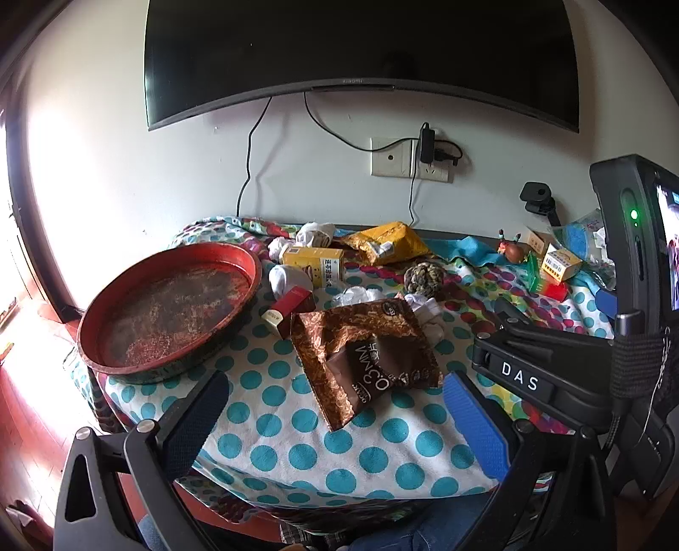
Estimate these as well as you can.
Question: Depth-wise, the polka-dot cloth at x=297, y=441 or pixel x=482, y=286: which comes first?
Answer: The polka-dot cloth at x=297, y=441

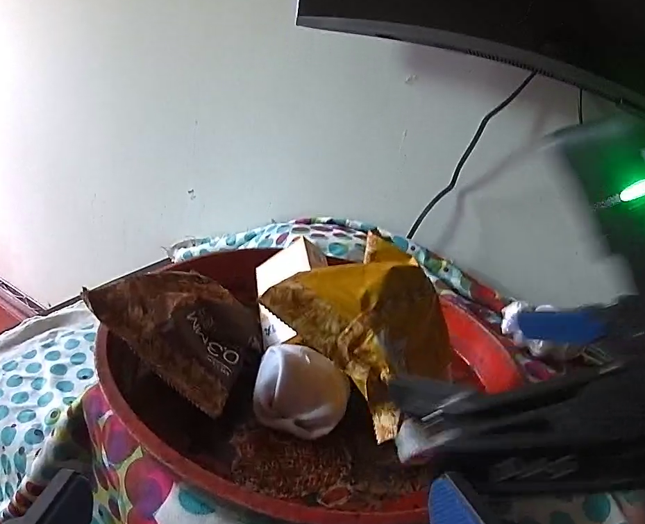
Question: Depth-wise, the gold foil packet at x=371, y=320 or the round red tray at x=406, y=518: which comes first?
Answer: The round red tray

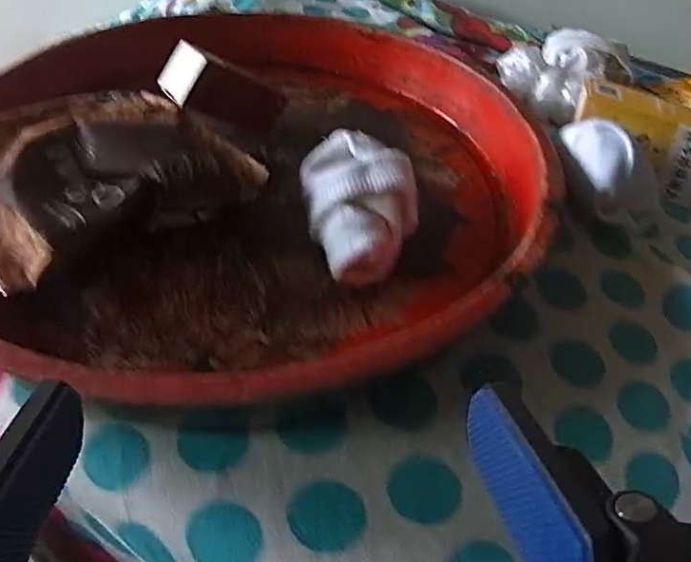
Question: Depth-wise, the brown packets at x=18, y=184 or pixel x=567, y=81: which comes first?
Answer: The brown packets at x=18, y=184

